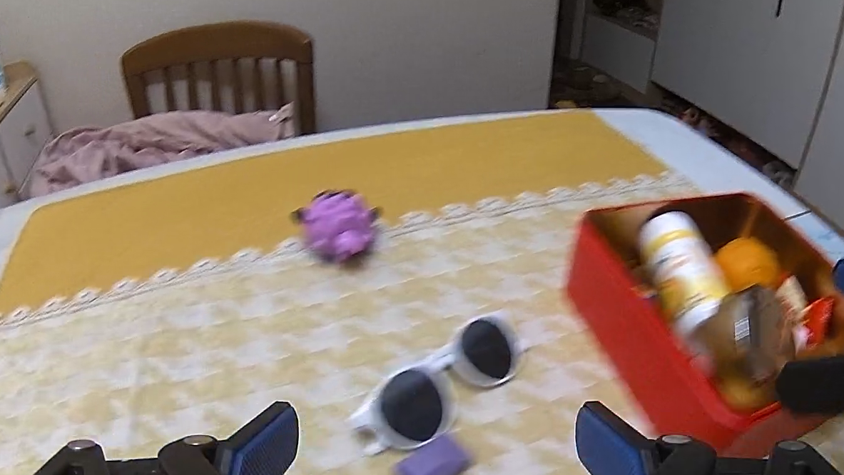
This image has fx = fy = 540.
Q: How much is the width of the purple toy located at (337, 221)? Tell me briefly.
A: Approximately 5 cm.
Q: How far back from the lens is the purple toy located at (337, 221)? Tell me briefly.
A: 37 cm from the camera.
Q: Please tell me the depth of the box located at (607, 288) as seen from the camera. Answer in a sentence.
A: It's about 32 cm away.
